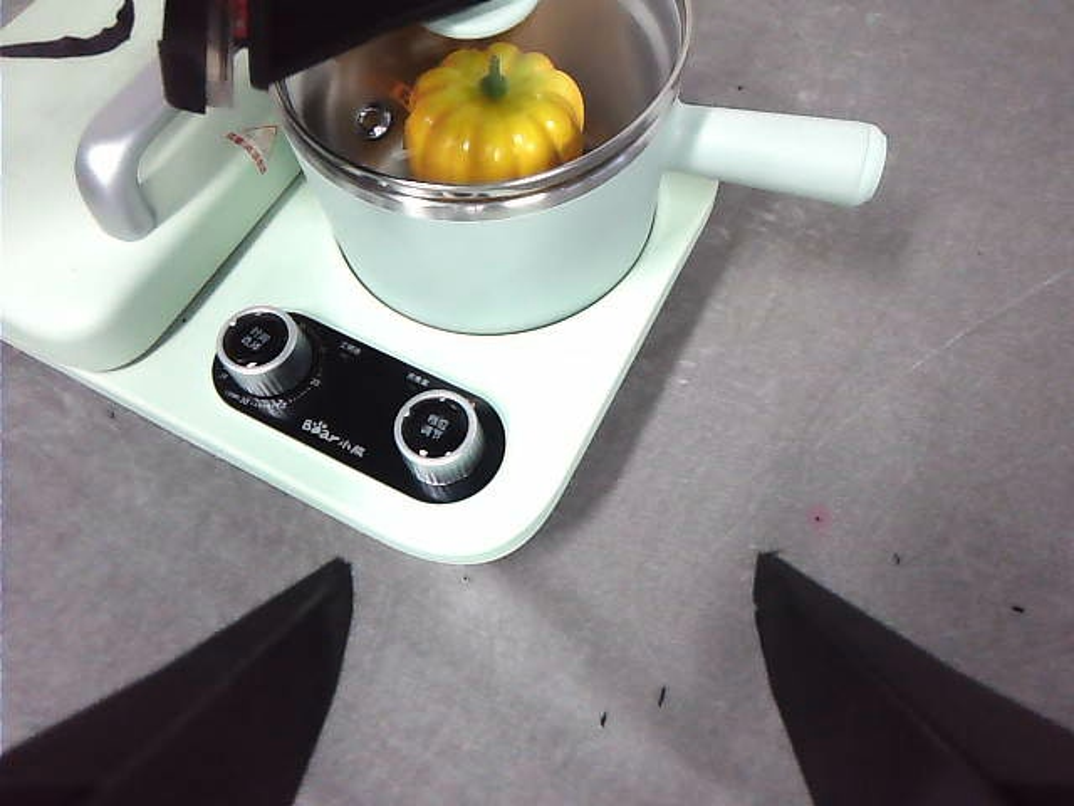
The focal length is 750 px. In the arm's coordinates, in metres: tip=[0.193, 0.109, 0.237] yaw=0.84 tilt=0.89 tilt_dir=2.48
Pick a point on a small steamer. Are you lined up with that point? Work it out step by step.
Small steamer: pixel (505, 244)
Where the gripper would land if lowered straight down: (591, 736)
Offset right in the image ~ -0.024 m
Offset up in the image ~ 0.151 m
Image right, in the arm's axes = (cos(yaw), sin(yaw)) = (cos(0.84), sin(0.84)) = (0.667, 0.745)
Image up, in the arm's axes = (-sin(yaw), cos(yaw)) = (-0.745, 0.667)
Move = offset right * image right + offset up * image up = -0.024 * (0.667, 0.745) + 0.151 * (-0.745, 0.667) = (-0.129, 0.083) m
Goal = tip + move = (0.193, 0.109) + (-0.129, 0.083) = (0.064, 0.192) m
Length of the move = sqrt((-0.129)**2 + 0.083**2) = 0.153 m
Lined up (within 0.02 m)? 0.153 >= 0.02, so no
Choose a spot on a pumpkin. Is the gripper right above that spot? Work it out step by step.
Pumpkin: pixel (495, 113)
Where the gripper would land if lowered straight down: (591, 736)
Offset right in the image ~ -0.032 m
Offset up in the image ~ 0.228 m
Image right, in the arm's axes = (cos(yaw), sin(yaw)) = (cos(0.84), sin(0.84)) = (0.667, 0.745)
Image up, in the arm's axes = (-sin(yaw), cos(yaw)) = (-0.745, 0.667)
Move = offset right * image right + offset up * image up = -0.032 * (0.667, 0.745) + 0.228 * (-0.745, 0.667) = (-0.191, 0.128) m
Goal = tip + move = (0.193, 0.109) + (-0.191, 0.128) = (0.002, 0.237) m
Length of the move = sqrt((-0.191)**2 + 0.128**2) = 0.230 m
Lined up (within 0.02 m)? 0.230 >= 0.02, so no
